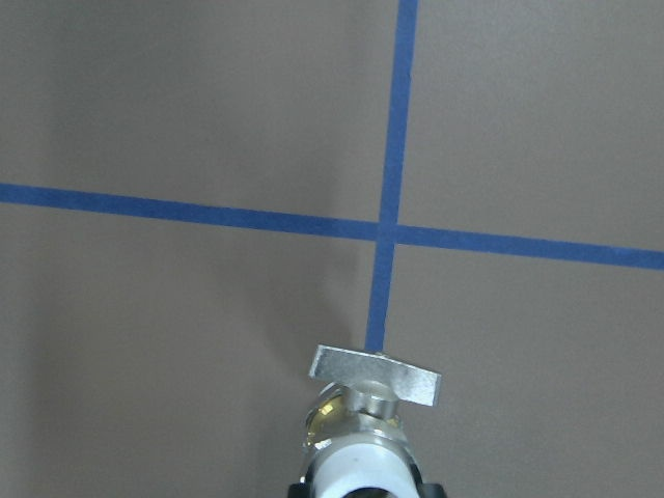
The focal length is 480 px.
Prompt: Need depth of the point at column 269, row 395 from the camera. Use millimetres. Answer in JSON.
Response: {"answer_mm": 259}

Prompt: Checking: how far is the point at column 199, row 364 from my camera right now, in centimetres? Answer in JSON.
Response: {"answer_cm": 25.8}

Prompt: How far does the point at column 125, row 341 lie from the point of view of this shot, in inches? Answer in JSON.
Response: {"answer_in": 10.1}

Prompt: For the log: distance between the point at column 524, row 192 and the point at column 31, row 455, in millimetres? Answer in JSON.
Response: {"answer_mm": 300}

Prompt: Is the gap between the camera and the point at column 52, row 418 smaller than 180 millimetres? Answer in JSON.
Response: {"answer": false}

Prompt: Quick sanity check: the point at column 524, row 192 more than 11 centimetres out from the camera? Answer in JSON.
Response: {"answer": true}

